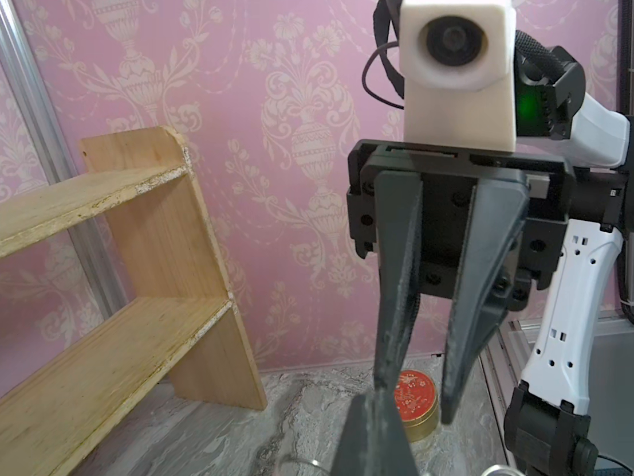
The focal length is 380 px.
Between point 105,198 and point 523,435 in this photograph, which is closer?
point 523,435

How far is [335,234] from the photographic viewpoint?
746mm

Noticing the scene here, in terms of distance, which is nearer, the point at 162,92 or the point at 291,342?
the point at 162,92

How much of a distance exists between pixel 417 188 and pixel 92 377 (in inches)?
21.97

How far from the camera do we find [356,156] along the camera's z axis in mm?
182

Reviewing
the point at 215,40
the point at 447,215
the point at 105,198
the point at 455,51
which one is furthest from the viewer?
the point at 215,40

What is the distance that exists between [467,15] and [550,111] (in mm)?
169

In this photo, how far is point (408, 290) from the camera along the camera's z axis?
0.455 ft

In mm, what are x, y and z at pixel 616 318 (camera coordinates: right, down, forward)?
(564, 143, 668)

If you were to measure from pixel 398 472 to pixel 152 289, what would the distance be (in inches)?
28.28

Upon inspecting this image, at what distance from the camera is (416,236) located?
0.147 metres

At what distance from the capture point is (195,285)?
2.229 feet

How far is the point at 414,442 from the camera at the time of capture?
0.597 m

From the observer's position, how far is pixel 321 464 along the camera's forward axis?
61.3cm

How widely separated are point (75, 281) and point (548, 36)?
94.0 cm

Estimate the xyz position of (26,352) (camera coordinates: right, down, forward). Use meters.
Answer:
(-0.468, 0.170, 0.741)

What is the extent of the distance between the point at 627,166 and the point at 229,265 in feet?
2.262

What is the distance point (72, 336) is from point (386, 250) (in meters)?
0.838

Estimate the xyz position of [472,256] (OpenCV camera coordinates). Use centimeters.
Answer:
(5.6, 0.6, 13.2)

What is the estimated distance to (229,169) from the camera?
73.9cm

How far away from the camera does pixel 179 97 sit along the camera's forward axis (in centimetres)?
70.4

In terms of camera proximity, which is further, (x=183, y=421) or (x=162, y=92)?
(x=183, y=421)

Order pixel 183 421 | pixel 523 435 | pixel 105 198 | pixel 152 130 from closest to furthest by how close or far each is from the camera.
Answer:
pixel 523 435
pixel 105 198
pixel 152 130
pixel 183 421
